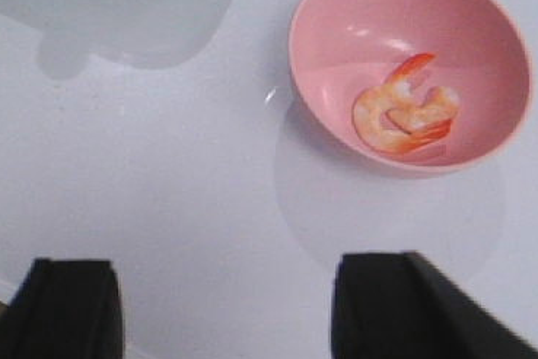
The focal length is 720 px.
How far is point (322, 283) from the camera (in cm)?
38.7
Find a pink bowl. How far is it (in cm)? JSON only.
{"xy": [378, 12], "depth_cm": 43.4}
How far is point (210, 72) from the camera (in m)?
0.441
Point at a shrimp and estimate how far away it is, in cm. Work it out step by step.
Position in the image: (423, 124)
Edge pixels: (360, 138), (443, 86)
Apparent span = √((443 − 360)² + (138 − 86)²) = 98 px
Physical span ≈ 6.0 cm
Depth = focal length × physical span / apparent span = 720 × 6.0 / 98 = 44.1 cm
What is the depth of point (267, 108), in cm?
43.3
